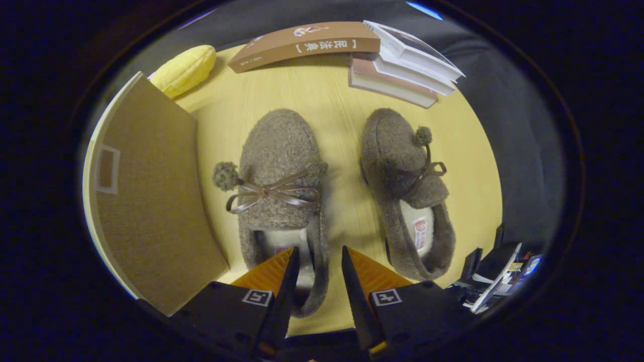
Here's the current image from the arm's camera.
**Question:** Which is the closer of the two, the spot at (403,198) or the spot at (369,128)?
**Answer:** spot at (403,198)

**Question:** Is the spot at (442,275) less than 200 millimeters from the camera? Return a boolean.
**Answer:** true

**Question:** When you look at this picture and think about how far things are from the camera, which would you say is nearer, the spot at (239,284) or the spot at (385,200)?
**Answer:** spot at (239,284)

**Question:** Is the spot at (353,263) more in the foreground than the spot at (299,69)? Return a boolean.
**Answer:** true

